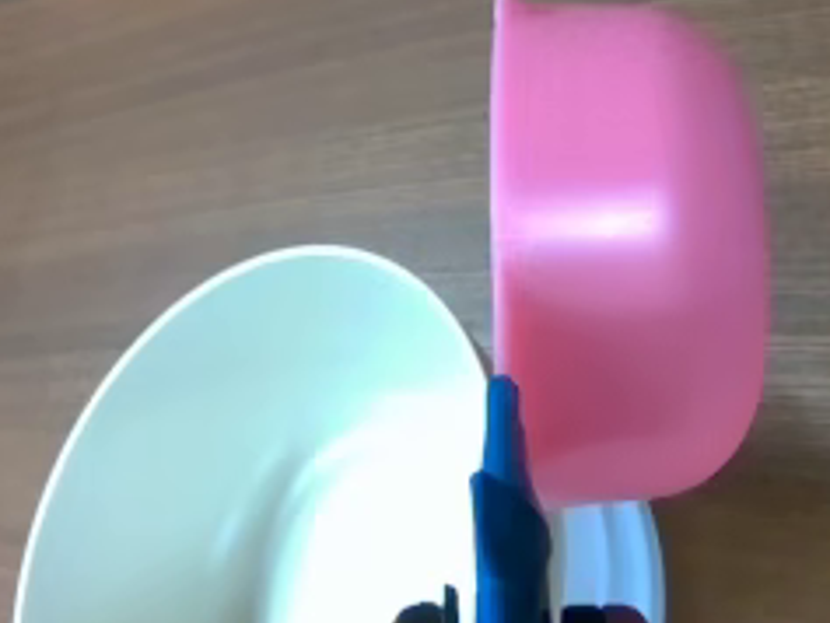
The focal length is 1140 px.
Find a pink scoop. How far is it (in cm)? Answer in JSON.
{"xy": [628, 285], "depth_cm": 12.7}
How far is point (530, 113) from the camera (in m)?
0.132
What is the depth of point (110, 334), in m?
0.534
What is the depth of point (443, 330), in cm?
29.4
